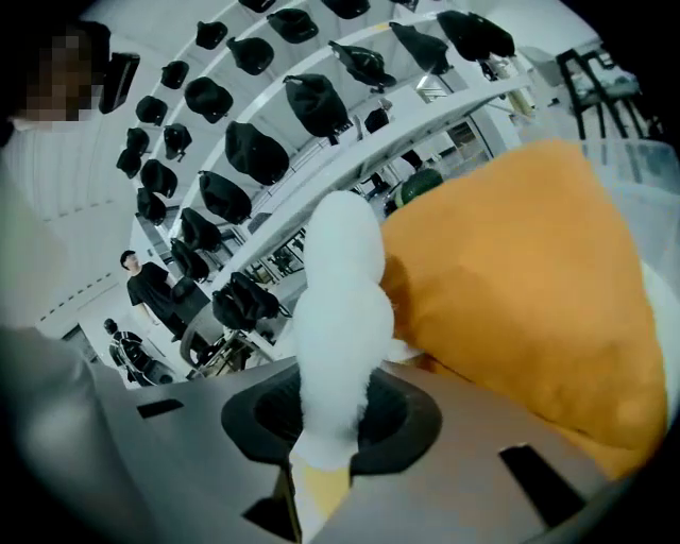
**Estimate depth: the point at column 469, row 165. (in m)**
It's roughly 0.823 m from the lens.

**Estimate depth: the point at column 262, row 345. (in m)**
It's roughly 0.800 m from the lens.

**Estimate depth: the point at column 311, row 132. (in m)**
It's roughly 0.393 m from the lens.

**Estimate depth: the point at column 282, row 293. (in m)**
It's roughly 0.896 m from the lens.

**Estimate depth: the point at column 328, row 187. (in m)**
It's roughly 0.473 m from the lens.

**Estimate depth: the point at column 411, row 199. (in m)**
It's roughly 0.667 m from the lens.

